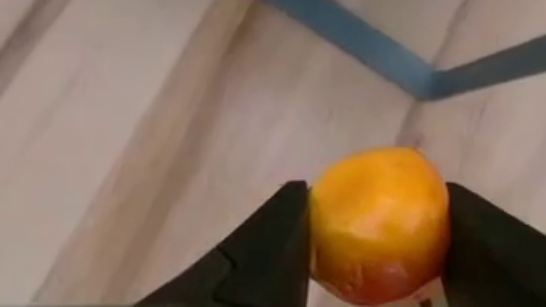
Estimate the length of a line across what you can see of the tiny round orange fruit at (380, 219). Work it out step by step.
True span ≈ 2.8 cm
Opposite edges: (380, 149), (380, 304)
Apparent span = 304 - 149 = 155 px
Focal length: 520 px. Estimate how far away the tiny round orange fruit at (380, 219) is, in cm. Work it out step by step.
Distance from the camera = focal length × true span / apparent span = 520 × 2.8 / 155 = 9.4 cm
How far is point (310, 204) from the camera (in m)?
0.10
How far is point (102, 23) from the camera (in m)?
0.19
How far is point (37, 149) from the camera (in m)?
0.18
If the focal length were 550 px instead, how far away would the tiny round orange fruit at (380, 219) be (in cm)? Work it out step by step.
Distance from the camera = focal length × true span / apparent span = 550 × 2.8 / 155 = 9.9 cm
